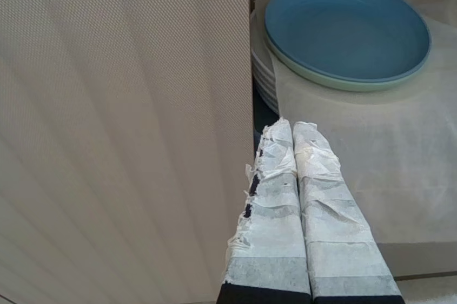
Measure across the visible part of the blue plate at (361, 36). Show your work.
True size ≈ 19.2 cm
Edge pixels: (264, 23), (431, 46)
Size in pixels = √((431 - 264)² + (46 - 23)²) = 169 px
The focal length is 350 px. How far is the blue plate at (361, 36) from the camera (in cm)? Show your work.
Depth = focal length · true size / size in pixels = 350 · 19.2 / 169 = 39.8 cm
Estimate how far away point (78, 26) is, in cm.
21.8
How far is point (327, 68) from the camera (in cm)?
37.5
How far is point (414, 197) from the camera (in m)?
0.41
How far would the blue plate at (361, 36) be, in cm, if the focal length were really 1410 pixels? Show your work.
Depth = focal length · true size / size in pixels = 1410 · 19.2 / 169 = 160.2 cm
